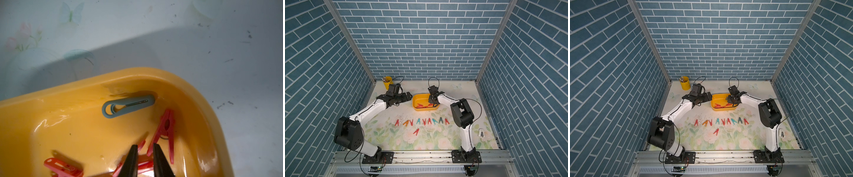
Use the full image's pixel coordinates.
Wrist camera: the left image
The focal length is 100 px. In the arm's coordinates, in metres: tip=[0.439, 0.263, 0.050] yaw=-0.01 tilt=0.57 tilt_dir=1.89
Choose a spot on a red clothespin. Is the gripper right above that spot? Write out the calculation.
Red clothespin: pixel (145, 165)
Where the gripper would land: (143, 148)
Gap right in the picture: about -0.004 m
Gap up in the picture: about -0.034 m
Picture right, in the arm's axes = (cos(yaw), sin(yaw)) = (cos(-0.01), sin(-0.01)) = (1.000, -0.010)
Picture up, in the arm's axes = (-sin(yaw), cos(yaw)) = (0.010, 1.000)
Move = gap right * picture right + gap up * picture up = -0.004 * (1.000, -0.010) + (-0.034) * (0.010, 1.000) = (-0.004, -0.034) m
New position = tip + move = (0.439, 0.263) + (-0.004, -0.034) = (0.435, 0.229) m
Distance to move = sqrt((-0.004)^2 + (-0.034)^2) = 0.034 m
Lined up (within 0.02 m)? 0.034 >= 0.02, so no
